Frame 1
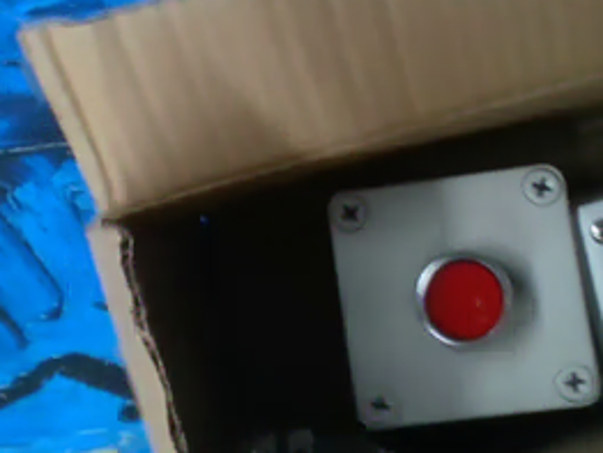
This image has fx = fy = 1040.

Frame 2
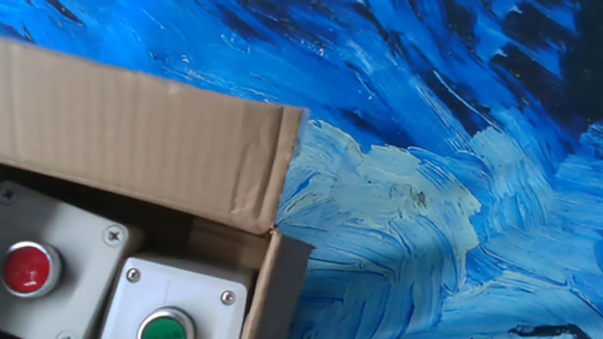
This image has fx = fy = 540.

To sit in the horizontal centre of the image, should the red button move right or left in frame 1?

left

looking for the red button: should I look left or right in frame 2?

left

